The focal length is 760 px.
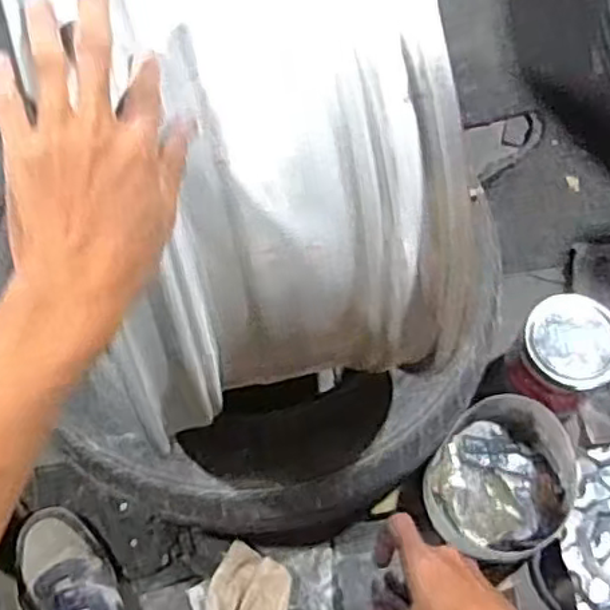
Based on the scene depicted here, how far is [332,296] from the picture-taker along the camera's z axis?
0.528 meters

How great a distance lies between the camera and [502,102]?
107.2 cm

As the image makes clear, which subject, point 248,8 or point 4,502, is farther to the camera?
point 248,8

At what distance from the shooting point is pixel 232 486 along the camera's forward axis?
706mm

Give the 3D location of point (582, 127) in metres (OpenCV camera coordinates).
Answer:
(0.384, -0.245, 1.067)

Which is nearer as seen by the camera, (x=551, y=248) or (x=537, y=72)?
(x=551, y=248)

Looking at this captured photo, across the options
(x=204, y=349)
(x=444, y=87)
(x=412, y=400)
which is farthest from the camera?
(x=412, y=400)

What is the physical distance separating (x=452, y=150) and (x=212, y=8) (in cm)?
17.4

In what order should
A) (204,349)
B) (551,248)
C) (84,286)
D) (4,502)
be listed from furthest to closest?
(551,248)
(204,349)
(84,286)
(4,502)

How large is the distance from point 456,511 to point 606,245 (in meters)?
0.401

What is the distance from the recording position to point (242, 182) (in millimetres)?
473

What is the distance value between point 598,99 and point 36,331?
3.039 feet

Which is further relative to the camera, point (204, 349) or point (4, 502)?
point (204, 349)

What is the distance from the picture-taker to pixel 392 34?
1.533ft

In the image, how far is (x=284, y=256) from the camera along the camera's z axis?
1.621 ft

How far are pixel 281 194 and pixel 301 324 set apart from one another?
9.7cm

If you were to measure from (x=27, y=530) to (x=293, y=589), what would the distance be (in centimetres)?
29.4

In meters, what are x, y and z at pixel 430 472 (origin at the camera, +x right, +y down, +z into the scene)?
(0.134, 0.181, 0.820)

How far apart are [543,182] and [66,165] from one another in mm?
777

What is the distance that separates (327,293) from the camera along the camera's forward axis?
526mm

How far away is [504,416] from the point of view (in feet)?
2.794

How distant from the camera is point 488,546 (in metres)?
0.785

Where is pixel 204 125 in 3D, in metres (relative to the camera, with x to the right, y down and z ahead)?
(-0.062, -0.110, 0.466)
